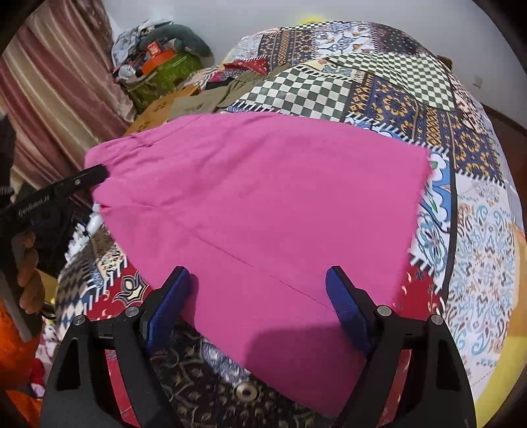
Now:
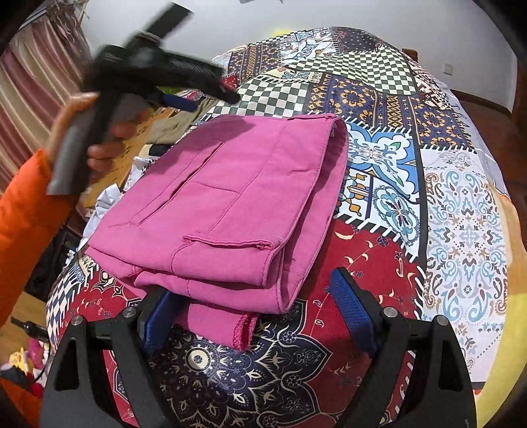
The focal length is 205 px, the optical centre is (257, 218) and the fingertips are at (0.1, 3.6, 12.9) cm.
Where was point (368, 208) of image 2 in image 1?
[409, 237]
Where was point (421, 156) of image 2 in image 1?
[455, 182]
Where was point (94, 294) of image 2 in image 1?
[117, 306]
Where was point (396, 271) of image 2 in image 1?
[427, 305]
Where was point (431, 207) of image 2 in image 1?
[460, 239]
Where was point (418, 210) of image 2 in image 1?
[447, 240]
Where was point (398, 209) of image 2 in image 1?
[434, 239]
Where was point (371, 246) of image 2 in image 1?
[410, 279]
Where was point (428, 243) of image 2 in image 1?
[452, 276]
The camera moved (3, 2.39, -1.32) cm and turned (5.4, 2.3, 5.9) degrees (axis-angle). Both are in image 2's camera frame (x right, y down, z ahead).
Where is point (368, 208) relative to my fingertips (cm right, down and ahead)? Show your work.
In image 1: (409, 237)
Lens distortion: too large to triangulate
Estimated depth ≈ 14.7 cm
Right of the camera ≈ 8.9 cm
Down from the camera ≈ -0.8 cm
From the fingertips = (right, down, depth) − fingertips = (8.9, -0.8, 14.7) − (0.1, 3.6, 12.9) = (8.8, -4.4, 1.8) cm
Between the fingers? no
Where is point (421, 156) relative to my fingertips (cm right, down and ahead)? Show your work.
In image 1: (455, 182)
Lens distortion: too large to triangulate
Estimated depth ≈ 18.8 cm
Right of the camera ≈ 20.7 cm
Down from the camera ≈ -7.8 cm
From the fingertips = (right, down, depth) − fingertips = (20.7, -7.8, 18.8) − (0.1, 3.6, 12.9) = (20.6, -11.4, 5.9) cm
Between the fingers? no
